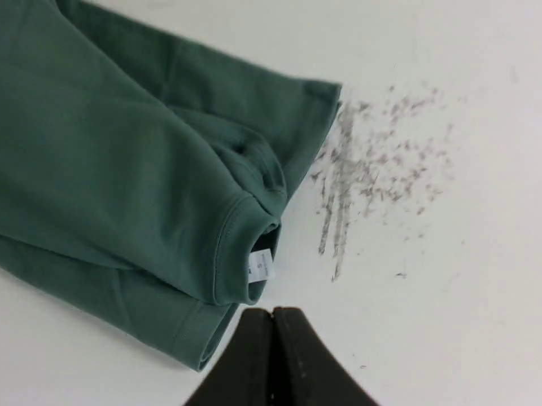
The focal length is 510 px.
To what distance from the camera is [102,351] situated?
1.134 feet

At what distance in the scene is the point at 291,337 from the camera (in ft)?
0.32

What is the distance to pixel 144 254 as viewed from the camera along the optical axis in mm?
334

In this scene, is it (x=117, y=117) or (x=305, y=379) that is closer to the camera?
(x=305, y=379)

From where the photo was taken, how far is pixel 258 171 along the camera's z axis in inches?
14.55

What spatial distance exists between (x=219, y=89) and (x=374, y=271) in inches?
7.44

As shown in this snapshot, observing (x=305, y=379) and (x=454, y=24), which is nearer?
(x=305, y=379)

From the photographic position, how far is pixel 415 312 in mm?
362

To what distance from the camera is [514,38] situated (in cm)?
44.9

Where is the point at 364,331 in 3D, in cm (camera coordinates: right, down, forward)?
(6.5, 8.9, 35.7)

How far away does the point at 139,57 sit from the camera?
17.17 inches

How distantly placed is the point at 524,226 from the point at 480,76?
134mm

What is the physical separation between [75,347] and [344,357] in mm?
184

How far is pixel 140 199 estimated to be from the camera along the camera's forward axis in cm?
34.3

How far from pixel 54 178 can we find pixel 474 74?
342 millimetres

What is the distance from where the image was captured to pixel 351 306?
0.36m

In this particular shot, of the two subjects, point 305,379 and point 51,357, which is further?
point 51,357

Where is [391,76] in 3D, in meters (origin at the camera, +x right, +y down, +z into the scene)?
(0.101, -0.107, 0.437)

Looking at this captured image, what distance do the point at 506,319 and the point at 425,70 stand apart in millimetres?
210

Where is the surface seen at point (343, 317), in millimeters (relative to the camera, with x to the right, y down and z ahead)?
(51, 80, 360)

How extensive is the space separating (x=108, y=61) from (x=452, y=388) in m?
0.34
